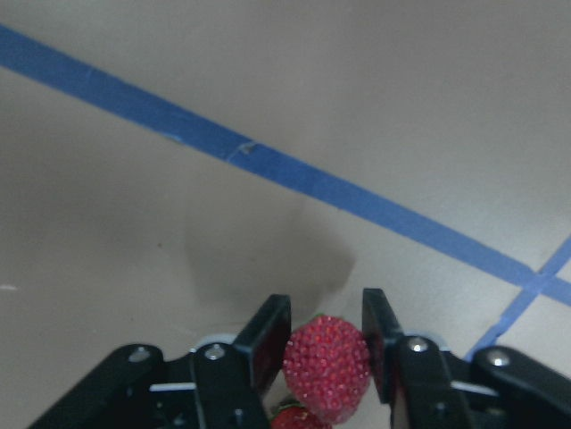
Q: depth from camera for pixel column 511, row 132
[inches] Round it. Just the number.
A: 5
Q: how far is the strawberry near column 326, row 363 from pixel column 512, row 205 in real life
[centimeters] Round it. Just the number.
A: 8
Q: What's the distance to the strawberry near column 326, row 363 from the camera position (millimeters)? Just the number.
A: 129
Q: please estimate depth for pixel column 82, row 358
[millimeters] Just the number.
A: 147
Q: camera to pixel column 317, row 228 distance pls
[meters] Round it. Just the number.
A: 0.13
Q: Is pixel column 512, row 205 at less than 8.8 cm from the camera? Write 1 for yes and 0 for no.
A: 0
